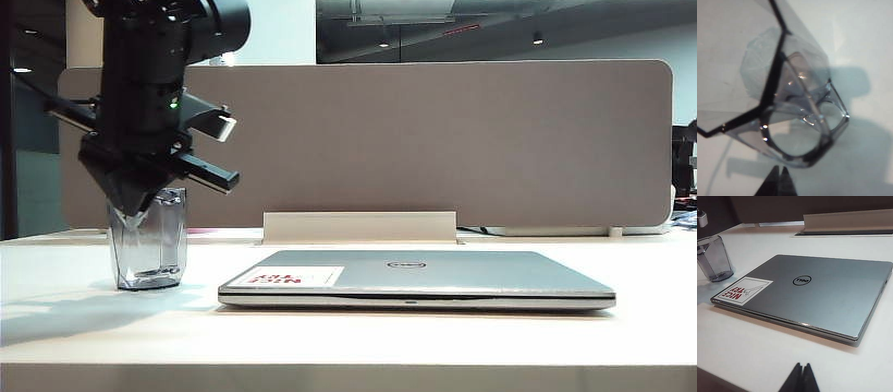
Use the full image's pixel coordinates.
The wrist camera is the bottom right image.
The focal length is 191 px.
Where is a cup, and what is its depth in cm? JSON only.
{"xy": [712, 259], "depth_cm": 49.2}
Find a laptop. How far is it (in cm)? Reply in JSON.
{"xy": [819, 293], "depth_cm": 35.4}
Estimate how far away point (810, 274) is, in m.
0.421
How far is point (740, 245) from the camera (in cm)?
76.7
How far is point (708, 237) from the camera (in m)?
0.502
